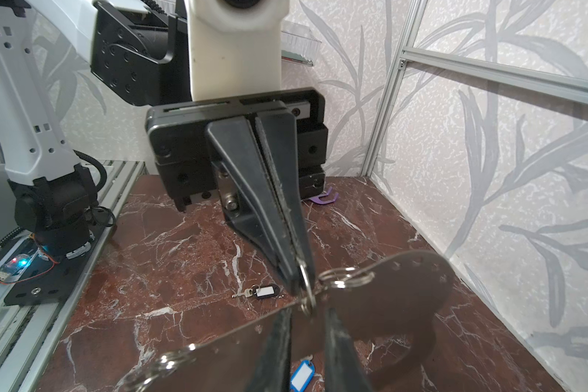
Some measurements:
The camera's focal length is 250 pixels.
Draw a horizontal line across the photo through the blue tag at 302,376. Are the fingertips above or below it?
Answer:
above
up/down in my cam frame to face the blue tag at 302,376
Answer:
down
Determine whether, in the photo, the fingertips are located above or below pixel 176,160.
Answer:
below
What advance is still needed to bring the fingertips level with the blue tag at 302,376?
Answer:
4.9 inches
